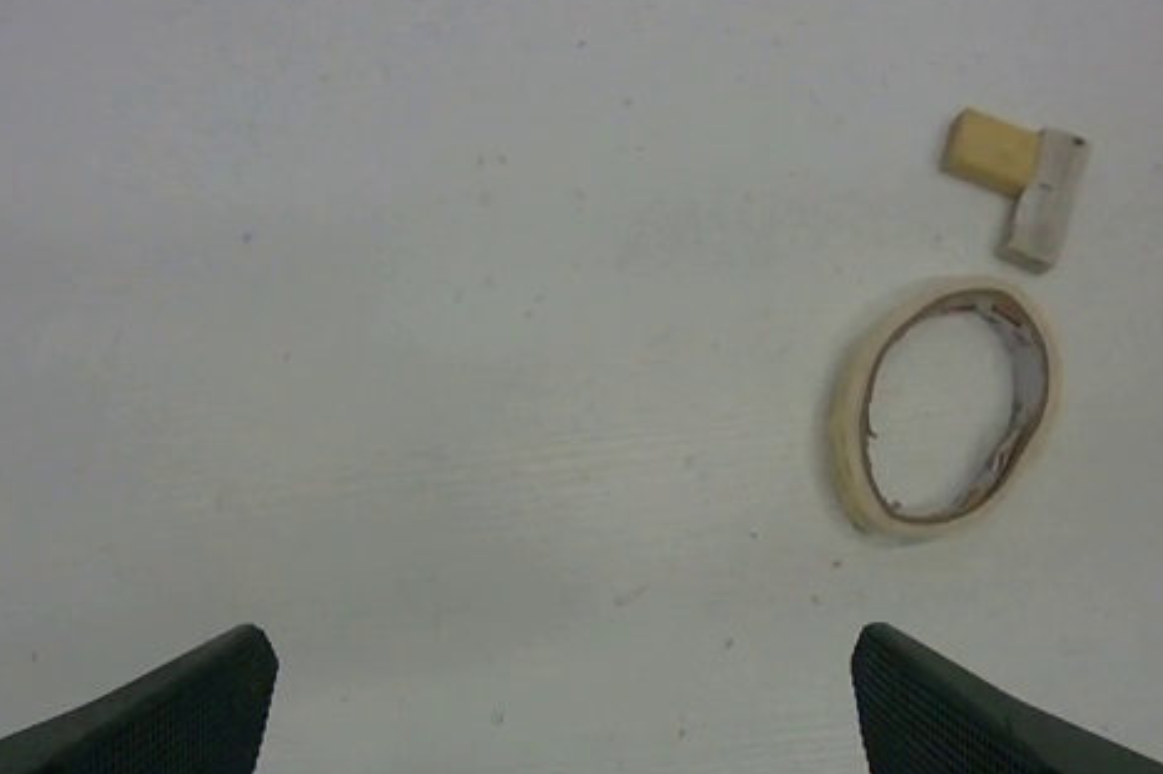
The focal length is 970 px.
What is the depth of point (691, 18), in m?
0.368
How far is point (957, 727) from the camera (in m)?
0.106
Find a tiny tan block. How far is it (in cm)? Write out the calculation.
Pixel: (992, 150)
Edge pixels: (950, 137), (1034, 169)
Apparent size = √((1034 - 950)² + (169 - 137)²) = 90 px
Physical size ≈ 3.5 cm
Depth = focal length × physical size / apparent size = 970 × 3.5 / 90 = 37.7 cm
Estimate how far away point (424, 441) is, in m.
0.341
